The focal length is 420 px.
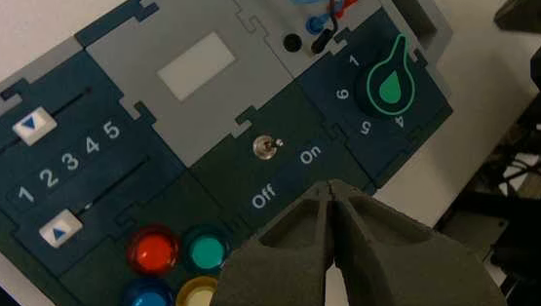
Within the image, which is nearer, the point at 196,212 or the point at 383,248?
the point at 383,248

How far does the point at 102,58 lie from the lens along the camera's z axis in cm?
26.9

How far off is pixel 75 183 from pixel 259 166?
0.116 m

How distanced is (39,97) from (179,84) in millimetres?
82

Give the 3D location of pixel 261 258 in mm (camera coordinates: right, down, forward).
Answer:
(-2, 21, 85)

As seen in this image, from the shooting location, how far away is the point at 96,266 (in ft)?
0.885

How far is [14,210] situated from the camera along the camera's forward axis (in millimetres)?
256

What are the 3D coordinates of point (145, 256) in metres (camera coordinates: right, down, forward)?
(-0.076, 0.063, 0.269)

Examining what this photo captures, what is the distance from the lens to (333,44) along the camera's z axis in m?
0.315

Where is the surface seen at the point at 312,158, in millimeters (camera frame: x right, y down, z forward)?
(31, 4, 311)

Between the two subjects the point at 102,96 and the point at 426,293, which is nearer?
the point at 426,293

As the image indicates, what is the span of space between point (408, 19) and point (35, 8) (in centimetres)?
30.5

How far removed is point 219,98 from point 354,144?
4.23 inches

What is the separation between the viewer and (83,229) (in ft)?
0.877

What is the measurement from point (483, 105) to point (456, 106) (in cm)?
4.1

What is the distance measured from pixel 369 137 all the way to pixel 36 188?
22.6 cm

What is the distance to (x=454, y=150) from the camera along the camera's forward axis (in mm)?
455

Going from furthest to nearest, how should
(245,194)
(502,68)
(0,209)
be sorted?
(502,68) > (245,194) > (0,209)

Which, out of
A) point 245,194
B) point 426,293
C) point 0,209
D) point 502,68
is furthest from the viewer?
point 502,68

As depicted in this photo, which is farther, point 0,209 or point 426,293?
point 0,209

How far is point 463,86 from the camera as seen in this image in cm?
45.8

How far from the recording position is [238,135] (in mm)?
295

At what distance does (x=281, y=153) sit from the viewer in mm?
304
